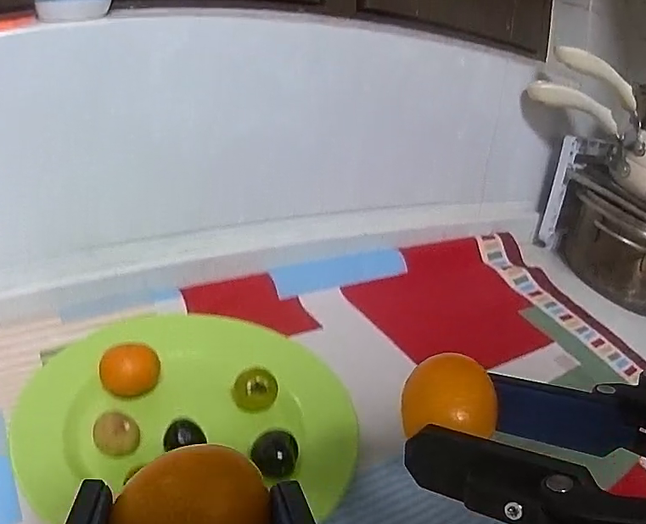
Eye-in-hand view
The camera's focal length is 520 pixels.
Question: Estimate how far pixel (135, 396) lies from pixel (620, 357) in the physical scene. (in cm) Number only.
Answer: 48.4

Question: What is the distance between the camera and pixel (474, 142) in cm? Number only.
Answer: 58.6

Question: In this image, which is closer: pixel (356, 515) or pixel (586, 244)?
Answer: pixel (356, 515)

Question: What's the z-distance of pixel (135, 396) from the camera in cm? Number only.
Answer: 31.8

Question: Any idea how far pixel (27, 248) is from pixel (460, 206) in cm? Number only.
Answer: 47.5

